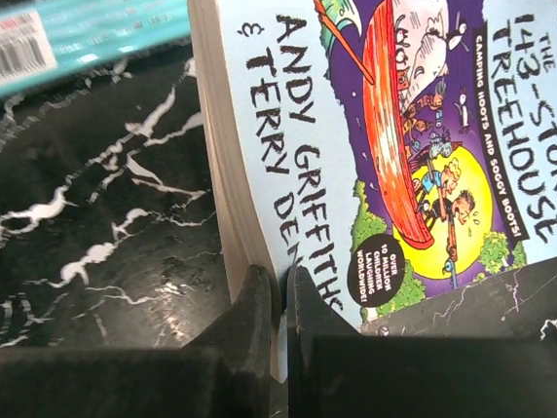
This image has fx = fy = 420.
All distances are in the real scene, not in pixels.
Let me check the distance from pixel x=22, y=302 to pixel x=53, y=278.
0.7in

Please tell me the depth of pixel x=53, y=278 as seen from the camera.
8.3in

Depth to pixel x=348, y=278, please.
6.4in

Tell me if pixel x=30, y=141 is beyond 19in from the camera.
No

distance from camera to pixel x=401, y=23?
6.4in

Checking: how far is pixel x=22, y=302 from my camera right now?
8.2in

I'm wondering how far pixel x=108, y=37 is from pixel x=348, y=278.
6.4in

